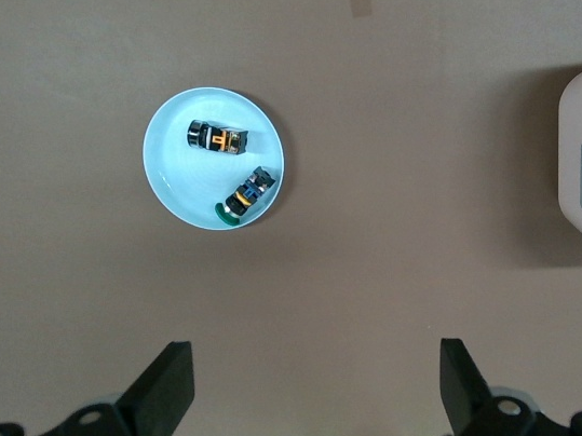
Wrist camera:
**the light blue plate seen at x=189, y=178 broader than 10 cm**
Yes.

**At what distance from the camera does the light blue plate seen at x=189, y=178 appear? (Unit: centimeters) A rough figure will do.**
56 cm.

